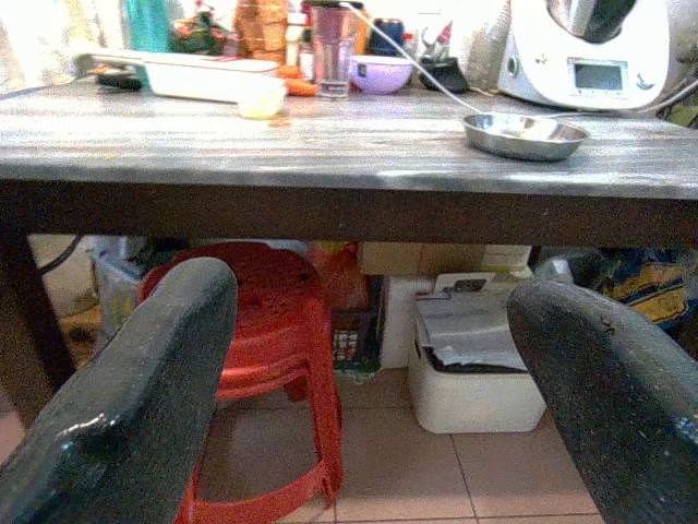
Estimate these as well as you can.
Which one is less deep in the scene, point 261,107 or the white bin at 476,366?
Answer: Point 261,107 sits closer.
Which one is less deep in the scene, point 173,285 or point 348,284?
Answer: Point 173,285 sits closer.
Which one is less deep in the scene, point 638,45 or point 385,275?
Answer: Point 638,45 sits closer.
the depth at point 392,253? [meters]
Answer: 1.045m from the camera.
